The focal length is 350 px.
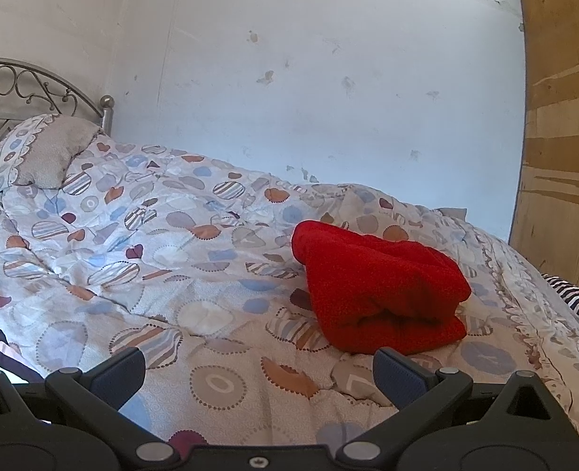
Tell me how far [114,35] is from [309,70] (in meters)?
1.23

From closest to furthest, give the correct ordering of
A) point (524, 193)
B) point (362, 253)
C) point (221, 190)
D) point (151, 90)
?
point (362, 253) < point (221, 190) < point (524, 193) < point (151, 90)

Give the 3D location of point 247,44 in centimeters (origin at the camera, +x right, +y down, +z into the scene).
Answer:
(-20.3, -102.9, 169.6)

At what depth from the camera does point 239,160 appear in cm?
180.9

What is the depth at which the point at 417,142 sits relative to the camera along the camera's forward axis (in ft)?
5.49

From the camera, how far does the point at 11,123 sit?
44.64 inches

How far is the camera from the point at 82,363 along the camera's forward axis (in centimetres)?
29.6

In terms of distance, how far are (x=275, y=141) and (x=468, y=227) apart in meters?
1.10

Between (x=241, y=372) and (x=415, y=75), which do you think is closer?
(x=241, y=372)

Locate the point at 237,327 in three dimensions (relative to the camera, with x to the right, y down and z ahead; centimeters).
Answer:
(-5.7, 10.2, 38.4)

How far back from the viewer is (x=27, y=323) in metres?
0.33

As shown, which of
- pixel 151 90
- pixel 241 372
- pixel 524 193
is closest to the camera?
pixel 241 372

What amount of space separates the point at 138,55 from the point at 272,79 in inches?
32.87

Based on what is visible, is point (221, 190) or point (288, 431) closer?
point (288, 431)

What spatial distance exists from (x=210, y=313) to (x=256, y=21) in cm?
178.1

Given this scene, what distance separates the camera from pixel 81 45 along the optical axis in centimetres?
148.7

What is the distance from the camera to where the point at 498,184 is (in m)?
1.64

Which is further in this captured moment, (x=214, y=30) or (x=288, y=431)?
(x=214, y=30)

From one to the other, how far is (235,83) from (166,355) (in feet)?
5.59

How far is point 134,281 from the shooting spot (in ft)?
1.59

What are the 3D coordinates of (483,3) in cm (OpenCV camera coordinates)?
(112.6, -133.8, 146.1)

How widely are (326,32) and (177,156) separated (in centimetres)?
116.8

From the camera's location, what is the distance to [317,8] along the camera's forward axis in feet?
5.29
